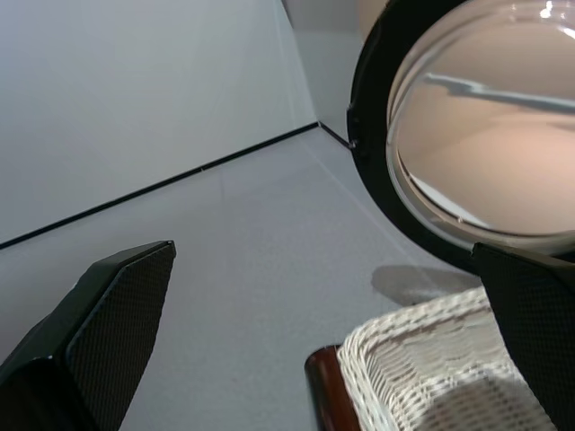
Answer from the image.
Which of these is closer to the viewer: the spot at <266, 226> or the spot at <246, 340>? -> The spot at <246, 340>.
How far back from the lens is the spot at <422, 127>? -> 42.0 centimetres.
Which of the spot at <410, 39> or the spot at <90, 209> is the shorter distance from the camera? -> The spot at <410, 39>.
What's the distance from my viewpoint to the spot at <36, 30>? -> 136.2 centimetres.
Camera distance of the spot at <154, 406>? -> 72.9 centimetres.
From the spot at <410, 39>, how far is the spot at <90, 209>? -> 176.9 centimetres.
